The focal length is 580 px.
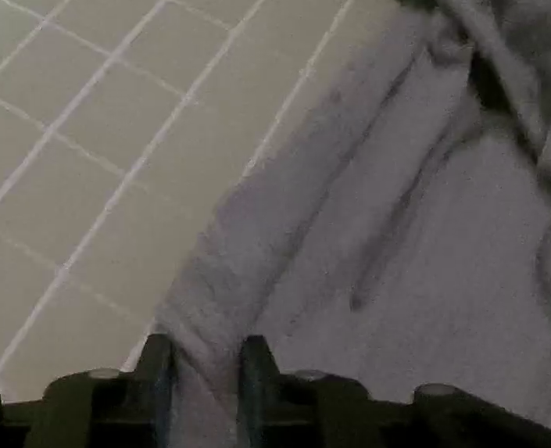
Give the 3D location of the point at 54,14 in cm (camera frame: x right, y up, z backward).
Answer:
(-9.7, 9.4, -23.4)

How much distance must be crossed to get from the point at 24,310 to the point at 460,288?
0.170 metres

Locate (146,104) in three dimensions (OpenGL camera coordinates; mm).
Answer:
(-52, 49, -229)

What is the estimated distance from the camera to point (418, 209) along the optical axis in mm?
243

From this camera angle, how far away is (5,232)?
0.192 metres

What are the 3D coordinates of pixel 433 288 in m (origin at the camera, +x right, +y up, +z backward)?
(0.065, -0.026, -0.230)

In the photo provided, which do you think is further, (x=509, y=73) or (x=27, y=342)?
(x=509, y=73)

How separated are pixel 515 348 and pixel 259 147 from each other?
138 mm

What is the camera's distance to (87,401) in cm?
8.9

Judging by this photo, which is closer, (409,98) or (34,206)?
(34,206)

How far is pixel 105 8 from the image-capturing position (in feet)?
0.795

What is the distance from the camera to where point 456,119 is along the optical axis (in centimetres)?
26.6

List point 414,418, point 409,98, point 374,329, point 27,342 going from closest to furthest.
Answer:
point 414,418
point 27,342
point 374,329
point 409,98

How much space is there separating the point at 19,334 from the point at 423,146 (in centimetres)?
17.9

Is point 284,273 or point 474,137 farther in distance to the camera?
point 474,137

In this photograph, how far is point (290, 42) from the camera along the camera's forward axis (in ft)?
0.864

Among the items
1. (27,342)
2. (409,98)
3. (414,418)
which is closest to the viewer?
(414,418)

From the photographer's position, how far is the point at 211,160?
0.227 metres

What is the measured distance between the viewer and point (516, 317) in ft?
0.772

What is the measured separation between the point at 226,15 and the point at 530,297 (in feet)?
0.622

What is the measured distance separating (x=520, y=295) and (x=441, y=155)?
0.235 feet

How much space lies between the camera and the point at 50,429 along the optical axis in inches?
3.09

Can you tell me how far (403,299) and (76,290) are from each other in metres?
0.123
